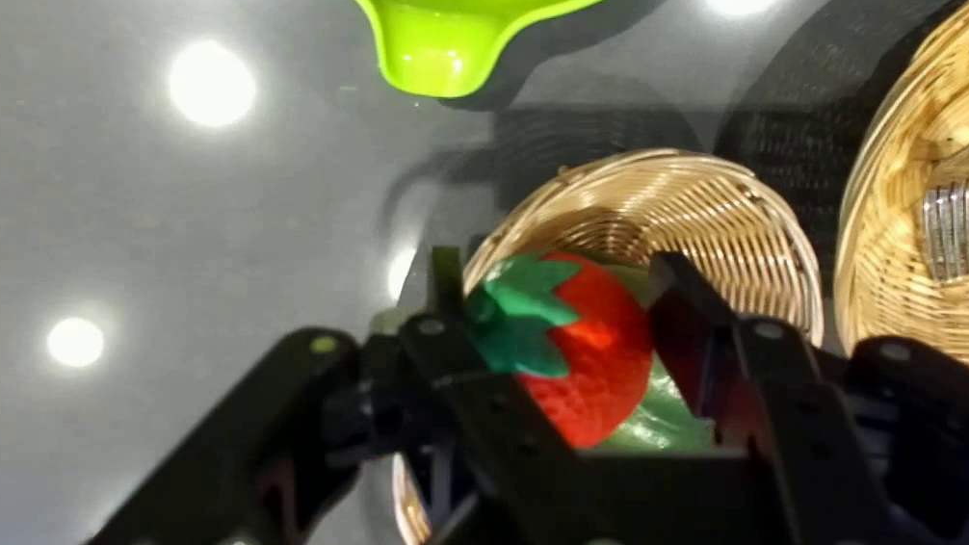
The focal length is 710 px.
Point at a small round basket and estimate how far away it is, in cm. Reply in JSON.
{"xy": [652, 200], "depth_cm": 30.6}
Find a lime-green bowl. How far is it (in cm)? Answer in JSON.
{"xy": [447, 6], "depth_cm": 25.7}
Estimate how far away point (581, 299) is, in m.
0.15
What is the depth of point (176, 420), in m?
0.35
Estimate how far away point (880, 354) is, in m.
0.12
